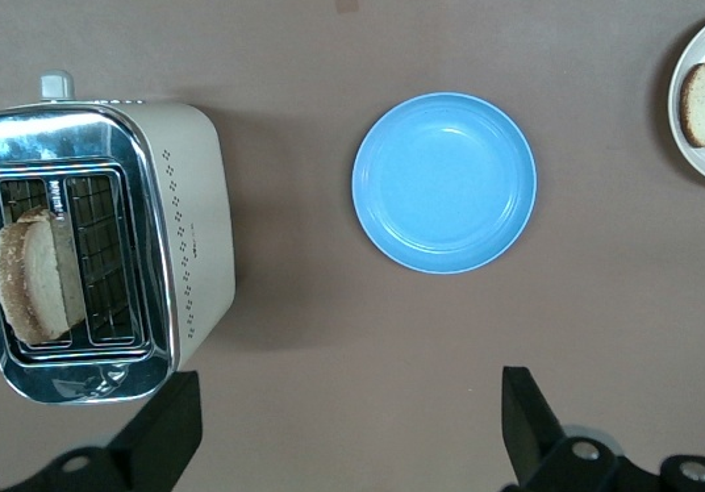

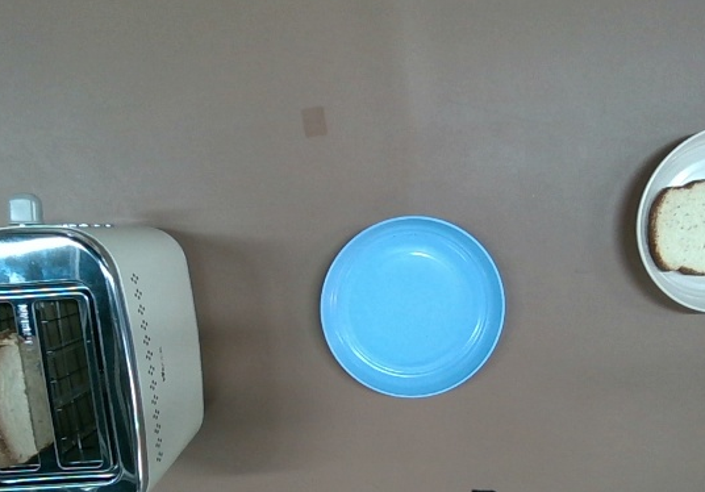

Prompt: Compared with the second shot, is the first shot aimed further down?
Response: yes

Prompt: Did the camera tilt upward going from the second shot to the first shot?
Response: no

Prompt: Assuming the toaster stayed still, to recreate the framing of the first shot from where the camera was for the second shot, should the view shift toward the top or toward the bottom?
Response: toward the bottom

